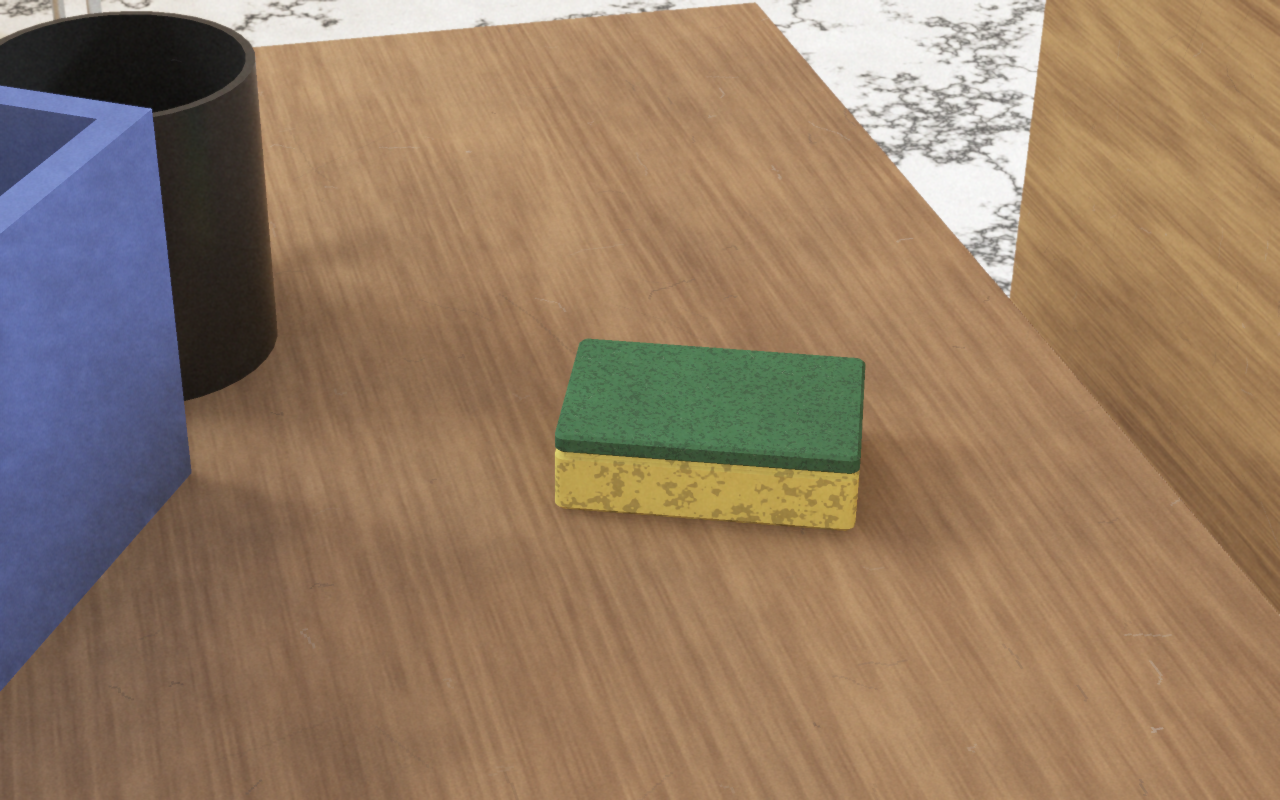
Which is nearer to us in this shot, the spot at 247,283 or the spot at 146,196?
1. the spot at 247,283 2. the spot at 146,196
2
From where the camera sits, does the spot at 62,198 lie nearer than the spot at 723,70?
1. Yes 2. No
1
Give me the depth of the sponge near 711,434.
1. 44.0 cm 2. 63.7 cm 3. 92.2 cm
2
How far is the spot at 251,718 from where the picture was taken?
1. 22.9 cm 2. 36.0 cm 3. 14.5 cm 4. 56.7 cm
4
